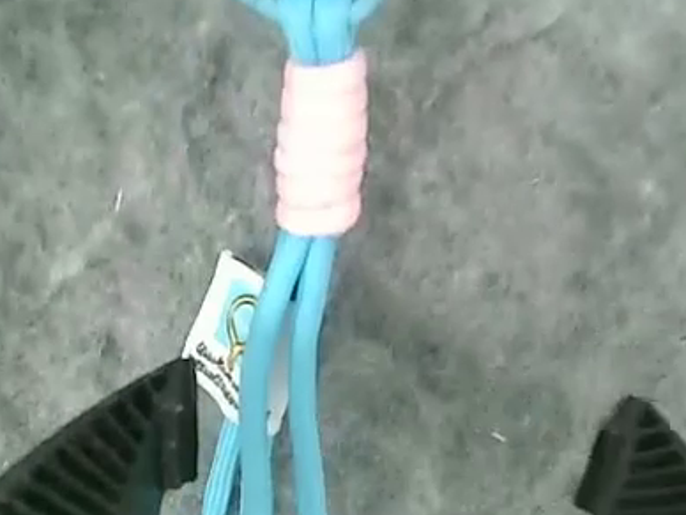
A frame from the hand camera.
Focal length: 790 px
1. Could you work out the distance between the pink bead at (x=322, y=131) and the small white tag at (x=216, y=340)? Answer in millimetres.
59
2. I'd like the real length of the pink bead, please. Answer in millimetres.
29
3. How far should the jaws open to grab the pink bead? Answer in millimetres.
15
